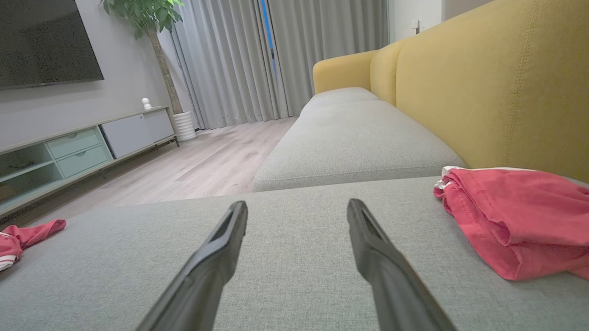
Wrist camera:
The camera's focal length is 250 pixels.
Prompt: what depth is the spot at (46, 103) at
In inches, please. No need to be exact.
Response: 79

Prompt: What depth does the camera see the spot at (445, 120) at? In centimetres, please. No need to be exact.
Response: 75

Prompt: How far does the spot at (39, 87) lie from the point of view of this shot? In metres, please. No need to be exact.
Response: 1.91

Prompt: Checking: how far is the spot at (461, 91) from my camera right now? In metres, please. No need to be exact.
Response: 0.64

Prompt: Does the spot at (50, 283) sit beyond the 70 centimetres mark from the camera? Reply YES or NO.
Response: NO

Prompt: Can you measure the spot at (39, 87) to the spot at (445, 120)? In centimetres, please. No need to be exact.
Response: 276

